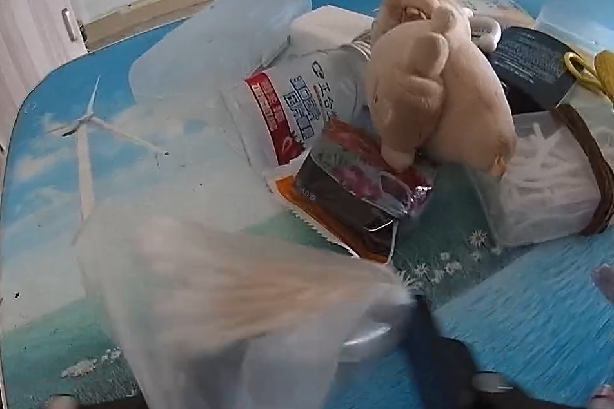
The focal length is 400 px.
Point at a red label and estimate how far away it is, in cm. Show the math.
Pixel: (286, 148)
Endpoints: (257, 73), (292, 159)
Size in pixels = √((292 - 257)² + (159 - 73)²) = 93 px
True size ≈ 3.8 cm
Distance from the camera = focal length · true size / size in pixels = 400 · 3.8 / 93 = 16.3 cm
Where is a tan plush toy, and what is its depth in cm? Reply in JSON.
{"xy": [436, 96], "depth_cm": 11.7}
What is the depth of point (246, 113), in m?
0.148
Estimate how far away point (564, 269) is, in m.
0.138
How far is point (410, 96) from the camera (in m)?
0.116
